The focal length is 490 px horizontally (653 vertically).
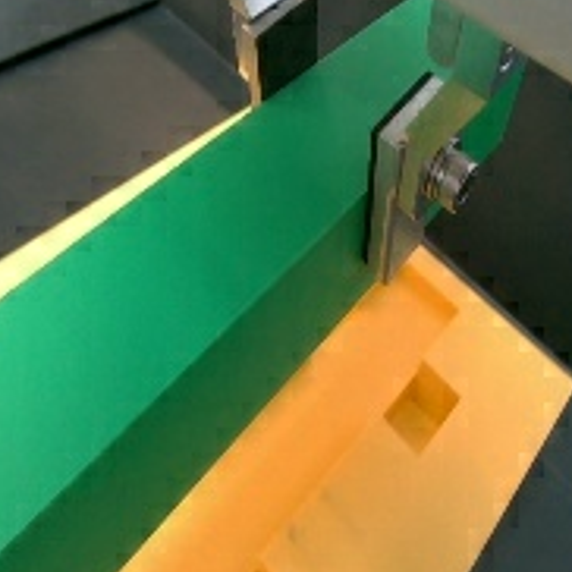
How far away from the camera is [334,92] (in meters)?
0.139

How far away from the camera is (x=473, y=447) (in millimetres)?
205

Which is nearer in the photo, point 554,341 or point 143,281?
point 143,281

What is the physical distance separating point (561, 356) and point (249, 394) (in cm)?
25.5

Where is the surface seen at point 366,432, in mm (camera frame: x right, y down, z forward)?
(34, 47, 208)

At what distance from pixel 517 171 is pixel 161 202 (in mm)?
239

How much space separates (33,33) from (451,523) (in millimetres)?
452

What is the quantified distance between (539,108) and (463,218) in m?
0.072

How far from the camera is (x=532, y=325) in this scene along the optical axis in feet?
1.000

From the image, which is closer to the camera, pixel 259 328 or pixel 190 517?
pixel 259 328

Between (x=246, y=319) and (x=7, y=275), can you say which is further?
(x=7, y=275)

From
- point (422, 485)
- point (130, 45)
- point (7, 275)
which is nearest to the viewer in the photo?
point (422, 485)

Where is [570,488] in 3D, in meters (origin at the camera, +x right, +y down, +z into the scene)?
(0.153, 0.082, 0.254)

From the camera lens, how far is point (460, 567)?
18.0 cm

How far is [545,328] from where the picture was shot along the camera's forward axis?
0.299 metres

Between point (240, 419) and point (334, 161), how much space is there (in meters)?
0.053

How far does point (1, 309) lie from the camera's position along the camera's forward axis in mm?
102

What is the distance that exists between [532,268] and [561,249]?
0.065ft

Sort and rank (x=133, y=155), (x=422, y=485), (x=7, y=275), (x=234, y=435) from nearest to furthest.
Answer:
1. (x=234, y=435)
2. (x=422, y=485)
3. (x=7, y=275)
4. (x=133, y=155)

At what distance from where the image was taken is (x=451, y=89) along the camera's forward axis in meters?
0.110

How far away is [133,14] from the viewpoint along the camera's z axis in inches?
19.44

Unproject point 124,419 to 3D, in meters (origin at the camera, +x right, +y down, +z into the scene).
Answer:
(-0.029, 0.018, 0.089)

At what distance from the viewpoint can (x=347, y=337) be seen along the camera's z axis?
24.6cm
